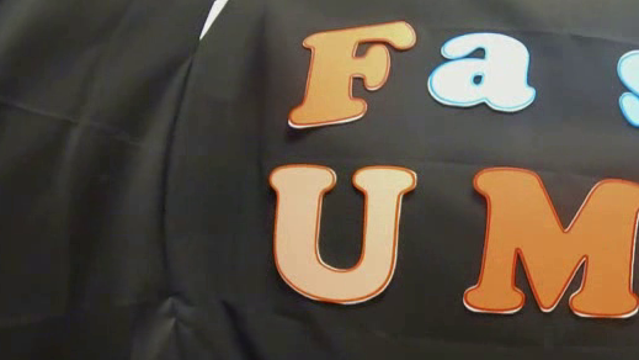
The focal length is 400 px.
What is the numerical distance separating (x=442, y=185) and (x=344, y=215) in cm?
19.1

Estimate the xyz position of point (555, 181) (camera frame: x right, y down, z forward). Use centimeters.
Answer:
(39.5, -0.7, 58.0)

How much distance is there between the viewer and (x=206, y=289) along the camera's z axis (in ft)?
2.566

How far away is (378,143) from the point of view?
2.405 feet

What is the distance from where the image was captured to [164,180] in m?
0.808

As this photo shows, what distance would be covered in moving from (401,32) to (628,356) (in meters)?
0.876

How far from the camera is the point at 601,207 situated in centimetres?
52.8

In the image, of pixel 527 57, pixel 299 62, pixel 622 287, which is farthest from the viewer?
pixel 299 62

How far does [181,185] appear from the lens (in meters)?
0.819

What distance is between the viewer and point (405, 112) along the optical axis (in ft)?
2.382

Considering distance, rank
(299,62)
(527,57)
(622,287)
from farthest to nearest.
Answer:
(299,62) → (527,57) → (622,287)

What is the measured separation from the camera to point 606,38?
0.616 meters

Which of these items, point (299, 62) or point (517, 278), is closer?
point (517, 278)

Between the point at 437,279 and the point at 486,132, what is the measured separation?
31.0 centimetres

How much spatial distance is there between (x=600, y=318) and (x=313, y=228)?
0.558m

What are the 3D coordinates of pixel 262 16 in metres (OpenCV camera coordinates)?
(-0.192, -0.484, 0.968)

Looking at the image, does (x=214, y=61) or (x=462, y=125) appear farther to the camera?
(x=214, y=61)

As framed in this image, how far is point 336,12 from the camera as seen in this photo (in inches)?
34.96

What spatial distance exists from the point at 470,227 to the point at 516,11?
0.548 metres

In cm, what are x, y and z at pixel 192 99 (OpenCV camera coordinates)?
(-31.1, -21.6, 87.9)

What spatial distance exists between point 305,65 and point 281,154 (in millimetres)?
231

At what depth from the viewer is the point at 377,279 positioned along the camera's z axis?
672 millimetres

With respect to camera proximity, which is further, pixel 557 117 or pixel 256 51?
pixel 256 51
